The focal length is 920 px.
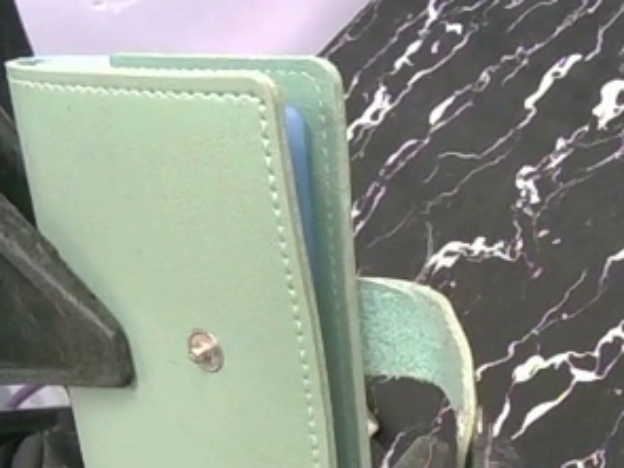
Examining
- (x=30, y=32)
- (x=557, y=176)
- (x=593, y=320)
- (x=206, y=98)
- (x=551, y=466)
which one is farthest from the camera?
(x=30, y=32)

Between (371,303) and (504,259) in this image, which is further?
(504,259)

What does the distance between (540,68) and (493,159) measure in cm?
7.7

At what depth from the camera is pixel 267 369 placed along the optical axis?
0.17 meters

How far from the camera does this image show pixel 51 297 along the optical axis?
20.1 cm

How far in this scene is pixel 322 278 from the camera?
167mm

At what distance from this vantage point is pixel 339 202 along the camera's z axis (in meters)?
0.17

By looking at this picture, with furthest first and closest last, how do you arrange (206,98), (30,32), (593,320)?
(30,32) → (593,320) → (206,98)

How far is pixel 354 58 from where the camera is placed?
747mm

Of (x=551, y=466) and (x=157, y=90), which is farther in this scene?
(x=551, y=466)

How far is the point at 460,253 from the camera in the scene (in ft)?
1.92

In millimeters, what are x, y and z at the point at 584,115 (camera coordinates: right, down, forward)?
(178, -78, 590)

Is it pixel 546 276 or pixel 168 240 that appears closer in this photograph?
pixel 168 240

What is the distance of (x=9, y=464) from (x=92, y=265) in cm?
32.5

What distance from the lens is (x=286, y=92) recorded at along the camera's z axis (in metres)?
0.17

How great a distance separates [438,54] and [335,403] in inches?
22.01

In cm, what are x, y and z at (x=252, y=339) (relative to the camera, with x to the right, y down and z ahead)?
(-1.0, 2.0, 17.3)

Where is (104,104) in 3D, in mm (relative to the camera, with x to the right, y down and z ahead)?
(-36, -23, 181)

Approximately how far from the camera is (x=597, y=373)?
48.6 cm

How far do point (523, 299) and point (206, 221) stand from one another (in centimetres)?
39.7

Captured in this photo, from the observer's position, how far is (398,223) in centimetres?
62.7

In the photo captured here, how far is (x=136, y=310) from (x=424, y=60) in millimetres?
544

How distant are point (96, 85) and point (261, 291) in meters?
0.05
